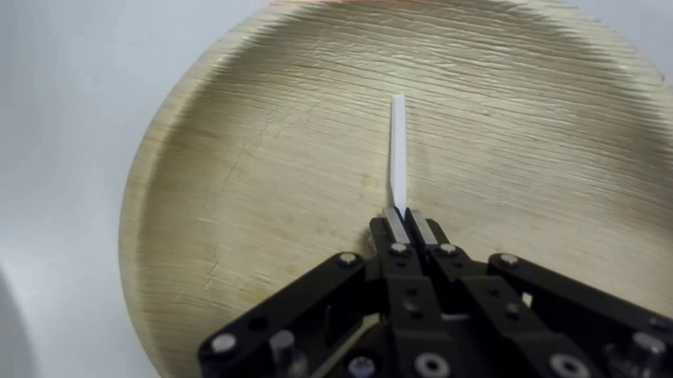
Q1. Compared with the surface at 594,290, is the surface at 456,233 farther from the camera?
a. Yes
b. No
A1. a

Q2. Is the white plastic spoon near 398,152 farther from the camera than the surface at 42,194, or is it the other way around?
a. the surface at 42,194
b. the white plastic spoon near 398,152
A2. a

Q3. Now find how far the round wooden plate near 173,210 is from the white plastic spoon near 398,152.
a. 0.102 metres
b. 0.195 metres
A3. a

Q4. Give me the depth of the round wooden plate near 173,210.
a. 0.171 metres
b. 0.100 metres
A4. a

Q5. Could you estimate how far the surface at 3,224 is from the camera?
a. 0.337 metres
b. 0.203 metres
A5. b

